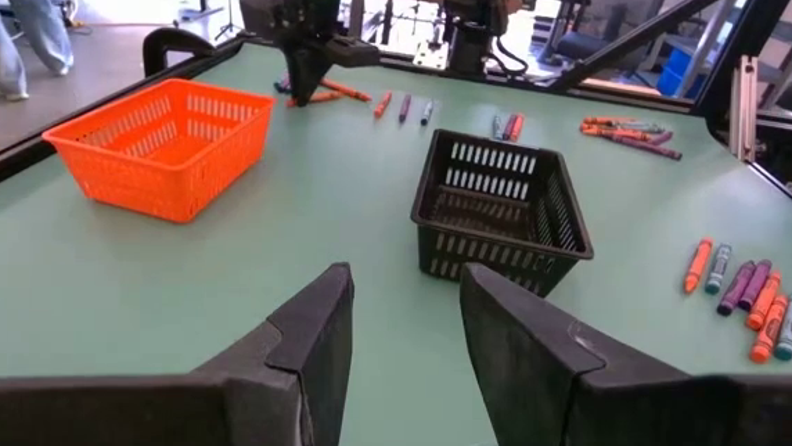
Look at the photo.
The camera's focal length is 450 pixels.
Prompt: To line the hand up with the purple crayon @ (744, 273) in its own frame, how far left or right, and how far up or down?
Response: Right 0.313 metres, down 0.129 metres

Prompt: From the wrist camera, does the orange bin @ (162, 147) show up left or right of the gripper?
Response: Left

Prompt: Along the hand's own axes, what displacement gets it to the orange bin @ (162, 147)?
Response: Left 0.216 metres, down 0.042 metres, forward 0.345 metres

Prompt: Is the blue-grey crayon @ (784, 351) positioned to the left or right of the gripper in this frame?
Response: Right

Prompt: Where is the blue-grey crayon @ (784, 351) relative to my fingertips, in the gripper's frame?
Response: Right 0.283 metres, down 0.147 metres, forward 0.163 metres

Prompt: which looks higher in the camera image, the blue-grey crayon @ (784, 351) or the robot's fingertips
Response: The robot's fingertips

